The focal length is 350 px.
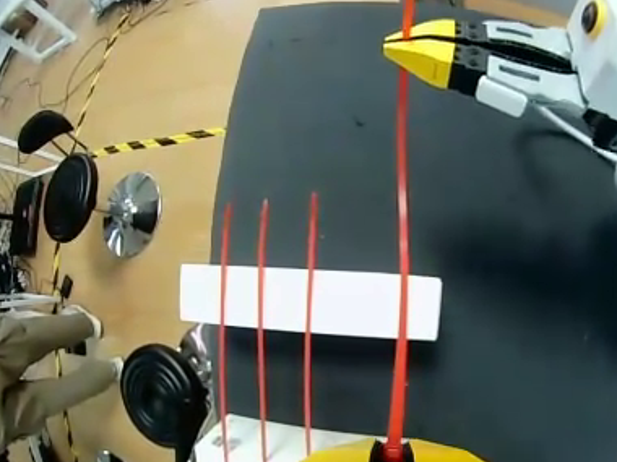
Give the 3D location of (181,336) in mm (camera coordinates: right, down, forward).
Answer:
(-547, 403, 1318)

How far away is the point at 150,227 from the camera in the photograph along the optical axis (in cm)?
140.7

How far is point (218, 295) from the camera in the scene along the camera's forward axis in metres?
0.353

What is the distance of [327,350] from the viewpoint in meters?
0.430

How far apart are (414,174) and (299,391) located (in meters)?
0.331

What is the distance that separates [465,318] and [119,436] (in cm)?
177.7

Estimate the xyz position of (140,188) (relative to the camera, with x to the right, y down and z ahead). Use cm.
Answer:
(-77.3, -21.7, 143.3)

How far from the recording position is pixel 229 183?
0.490 metres

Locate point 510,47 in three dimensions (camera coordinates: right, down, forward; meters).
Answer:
(0.119, -0.128, 0.175)

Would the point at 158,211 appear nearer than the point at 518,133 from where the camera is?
No

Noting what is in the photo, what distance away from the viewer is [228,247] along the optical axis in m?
0.476

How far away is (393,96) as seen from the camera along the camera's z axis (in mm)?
462

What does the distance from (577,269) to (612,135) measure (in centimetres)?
30.6

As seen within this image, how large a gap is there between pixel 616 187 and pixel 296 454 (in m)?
0.601

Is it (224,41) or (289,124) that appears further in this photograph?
(224,41)

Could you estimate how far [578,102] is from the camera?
0.478 feet

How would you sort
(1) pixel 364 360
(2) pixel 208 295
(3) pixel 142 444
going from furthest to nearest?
1. (3) pixel 142 444
2. (1) pixel 364 360
3. (2) pixel 208 295

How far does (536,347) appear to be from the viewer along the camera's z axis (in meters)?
0.370

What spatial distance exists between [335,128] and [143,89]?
156.8cm

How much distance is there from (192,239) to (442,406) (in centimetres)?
119.0

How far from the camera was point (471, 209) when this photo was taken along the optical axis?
0.417m

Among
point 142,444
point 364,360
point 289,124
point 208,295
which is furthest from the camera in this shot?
point 142,444

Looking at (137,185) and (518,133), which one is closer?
(518,133)
